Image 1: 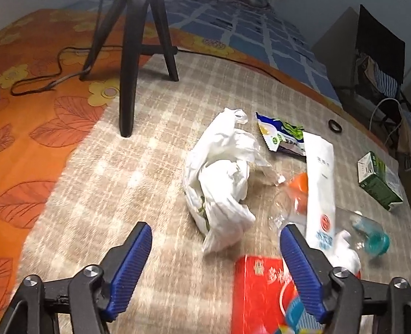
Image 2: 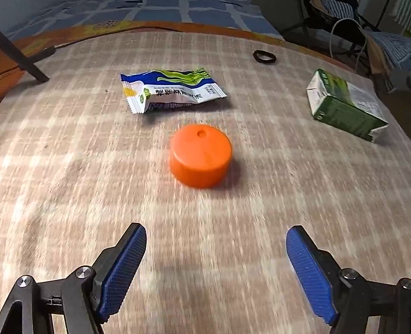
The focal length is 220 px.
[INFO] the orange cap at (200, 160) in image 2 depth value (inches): 6.2
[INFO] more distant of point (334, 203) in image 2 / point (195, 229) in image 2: point (334, 203) in image 2
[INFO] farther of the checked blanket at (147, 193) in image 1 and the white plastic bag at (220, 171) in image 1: checked blanket
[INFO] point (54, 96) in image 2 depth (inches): 8.4
